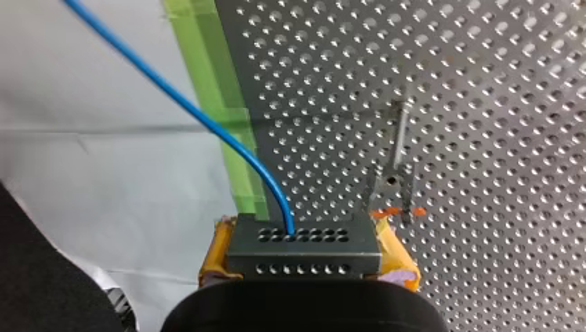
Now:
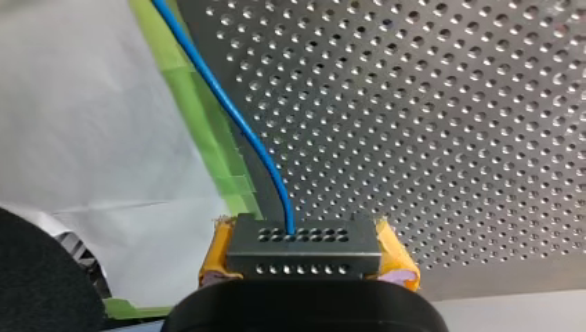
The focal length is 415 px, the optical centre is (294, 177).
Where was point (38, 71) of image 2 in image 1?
[135, 174]
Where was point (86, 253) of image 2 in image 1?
[125, 305]
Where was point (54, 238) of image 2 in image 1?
[103, 290]
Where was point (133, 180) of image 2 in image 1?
[185, 262]
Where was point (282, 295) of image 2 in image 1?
on the gripper
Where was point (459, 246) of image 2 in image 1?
out of view
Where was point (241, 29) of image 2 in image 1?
[301, 182]
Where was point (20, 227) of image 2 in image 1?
[78, 278]
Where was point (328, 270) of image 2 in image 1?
moved
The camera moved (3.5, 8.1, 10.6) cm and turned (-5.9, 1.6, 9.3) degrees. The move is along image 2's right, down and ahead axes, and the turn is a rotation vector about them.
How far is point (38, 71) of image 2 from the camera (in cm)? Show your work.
Same point in image 1: (135, 174)
Lens distortion: small
Without the rotation = (135, 174) rotated by (5.9, -1.6, -9.3) degrees = (119, 158)
Disparity in y = 158 - 71 = 87 px
Pixels from centre = 158 - 177 = -19 px
Depth = (focal length * move down - pixels from centre * move ahead) / disparity = (415 * 8.1 - (-19) * 10.6) / 87 = (3361.5 - (-201.4)) / 87 = 3562.9 / 87 = 41.0 cm
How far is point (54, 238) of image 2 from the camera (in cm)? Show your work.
Same point in image 1: (103, 290)
Lens distortion: small
Without the rotation = (103, 290) rotated by (5.9, -1.6, -9.3) degrees = (111, 276)
Disparity in x = 111 - 54 = 57 px
Pixels from centre = 111 - 294 = -183 px
Depth = (focal length * move right - pixels from centre * move ahead) / disparity = (415 * 3.5 - (-183) * 10.6) / 57 = (1452.5 - (-1939.8)) / 57 = 3392.3 / 57 = 59.5 cm
